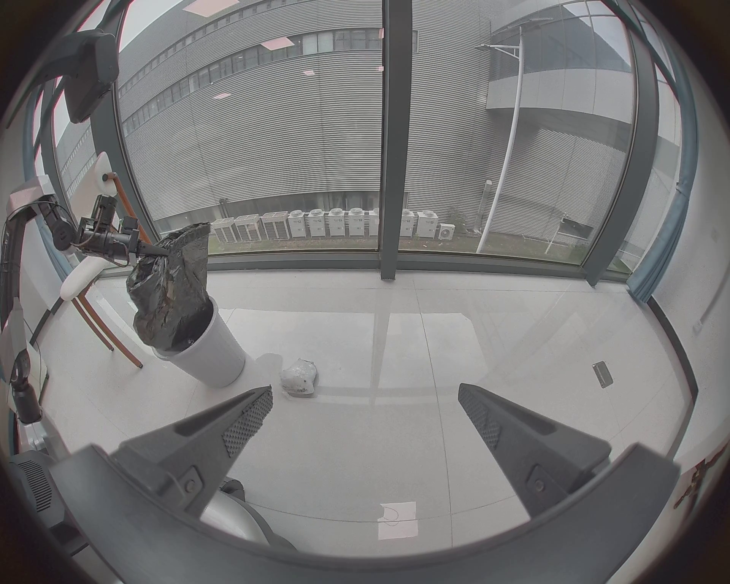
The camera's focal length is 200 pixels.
distance from camera to the spot at (388, 376) (cm): 55.3
dist the spot at (195, 219) to the spot at (280, 393) (cm): 99.5
point-to-point distance the spot at (422, 140)–the spot at (388, 376) (cm): 82.0
the spot at (428, 256) / the spot at (440, 267) distance (cm): 7.6
